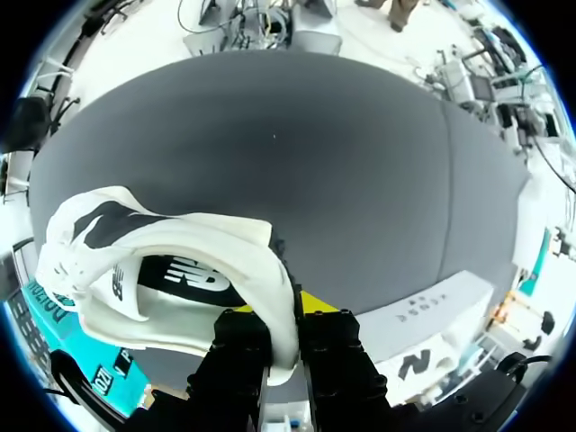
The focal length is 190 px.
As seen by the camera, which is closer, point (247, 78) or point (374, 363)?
point (374, 363)

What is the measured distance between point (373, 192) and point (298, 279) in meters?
0.154

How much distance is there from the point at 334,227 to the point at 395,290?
0.543 ft

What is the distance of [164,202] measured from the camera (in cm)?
20.7

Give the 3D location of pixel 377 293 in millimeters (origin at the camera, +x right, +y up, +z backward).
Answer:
(140, -115, -265)

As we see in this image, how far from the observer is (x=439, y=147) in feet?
0.764

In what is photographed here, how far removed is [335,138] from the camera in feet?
0.707

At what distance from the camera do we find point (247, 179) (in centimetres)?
21.4

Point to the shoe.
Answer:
[161, 260]

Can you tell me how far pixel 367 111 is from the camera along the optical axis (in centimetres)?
21.2

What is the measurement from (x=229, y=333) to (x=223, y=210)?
0.162m

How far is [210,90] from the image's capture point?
0.613ft

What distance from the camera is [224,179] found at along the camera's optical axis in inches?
8.31

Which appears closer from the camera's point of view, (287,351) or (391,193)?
(287,351)

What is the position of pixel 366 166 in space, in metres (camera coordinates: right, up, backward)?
(0.100, 0.072, -0.226)

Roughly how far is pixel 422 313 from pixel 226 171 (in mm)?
356

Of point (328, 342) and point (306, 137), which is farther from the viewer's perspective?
point (306, 137)

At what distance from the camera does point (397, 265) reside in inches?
10.21
